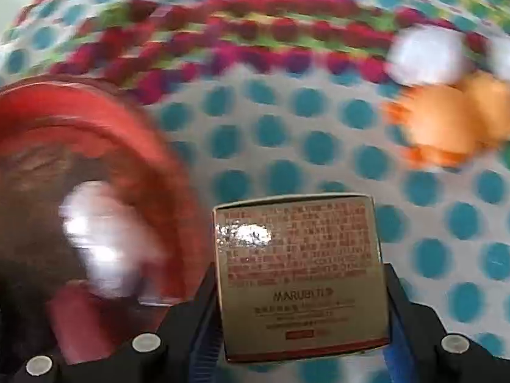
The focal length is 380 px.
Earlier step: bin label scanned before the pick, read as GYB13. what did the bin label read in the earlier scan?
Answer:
GYB13
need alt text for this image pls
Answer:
A gripper holds a small printed carton over a polka-dot surface beside a red round container.
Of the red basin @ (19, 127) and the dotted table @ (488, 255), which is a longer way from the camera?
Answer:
the red basin
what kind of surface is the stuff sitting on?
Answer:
It's a white surface covered in teal polka dots, with a colorful dotted band toward the back.
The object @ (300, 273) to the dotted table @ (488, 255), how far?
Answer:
~166 millimeters
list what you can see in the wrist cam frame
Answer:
A small printed box in the gripper, a red basin with some blurry items in it, and orange and white objects on a dotted cloth.
